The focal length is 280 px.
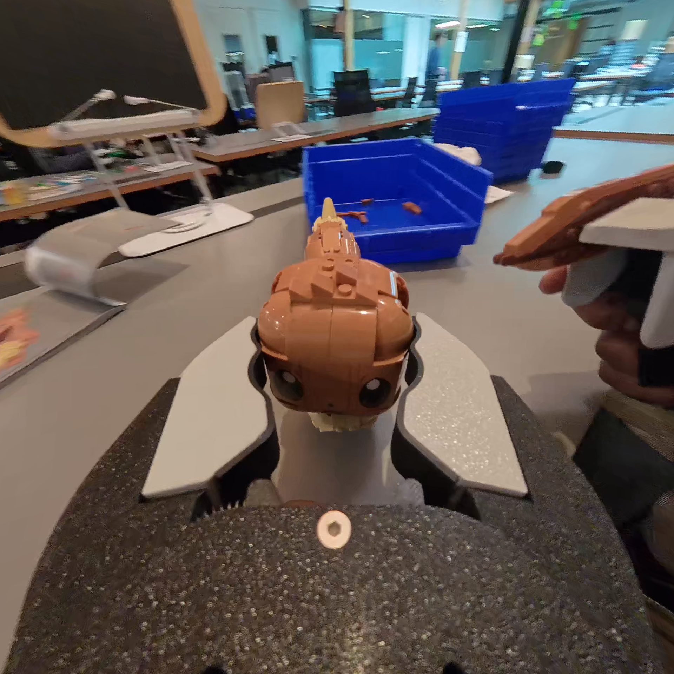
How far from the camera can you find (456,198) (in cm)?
39.0

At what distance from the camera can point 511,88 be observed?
2.332 feet

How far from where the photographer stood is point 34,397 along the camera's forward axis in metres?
0.246

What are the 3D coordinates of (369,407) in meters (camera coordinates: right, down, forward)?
(0.014, 0.031, 0.123)

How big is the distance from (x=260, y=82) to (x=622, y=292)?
3.078 metres

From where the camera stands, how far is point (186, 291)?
1.199 feet

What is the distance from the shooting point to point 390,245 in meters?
0.351

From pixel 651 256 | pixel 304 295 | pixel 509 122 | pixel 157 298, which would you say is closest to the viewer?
pixel 304 295

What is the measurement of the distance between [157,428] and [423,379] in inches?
2.96

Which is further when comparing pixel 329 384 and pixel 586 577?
pixel 329 384

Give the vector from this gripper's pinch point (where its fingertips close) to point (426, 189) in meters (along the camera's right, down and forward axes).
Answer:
(0.152, -0.241, 0.335)

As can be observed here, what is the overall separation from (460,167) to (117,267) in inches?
20.10

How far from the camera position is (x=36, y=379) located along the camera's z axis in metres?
0.262

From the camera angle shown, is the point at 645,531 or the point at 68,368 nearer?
the point at 645,531

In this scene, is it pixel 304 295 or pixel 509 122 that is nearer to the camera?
pixel 304 295

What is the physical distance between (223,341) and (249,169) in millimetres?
2019

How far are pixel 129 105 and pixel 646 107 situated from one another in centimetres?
291.0

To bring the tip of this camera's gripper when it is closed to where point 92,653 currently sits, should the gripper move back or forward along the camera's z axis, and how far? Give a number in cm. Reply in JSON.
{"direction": "back", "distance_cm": 10.7}

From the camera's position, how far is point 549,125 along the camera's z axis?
2.565 feet

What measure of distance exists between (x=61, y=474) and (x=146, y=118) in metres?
0.532

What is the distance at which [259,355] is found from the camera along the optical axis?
10.0cm

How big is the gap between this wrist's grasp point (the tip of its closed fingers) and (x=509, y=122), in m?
0.916

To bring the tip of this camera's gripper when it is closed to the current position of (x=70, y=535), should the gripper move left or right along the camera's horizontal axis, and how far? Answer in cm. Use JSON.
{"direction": "left", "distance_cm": 4.9}

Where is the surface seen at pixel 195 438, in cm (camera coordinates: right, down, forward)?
(-3.5, 2.5, 7.0)

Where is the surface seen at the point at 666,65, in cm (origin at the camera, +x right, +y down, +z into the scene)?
(445.6, -367.4, 382.1)

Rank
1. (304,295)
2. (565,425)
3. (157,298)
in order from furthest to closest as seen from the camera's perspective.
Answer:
(157,298)
(565,425)
(304,295)

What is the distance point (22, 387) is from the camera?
25.6 cm
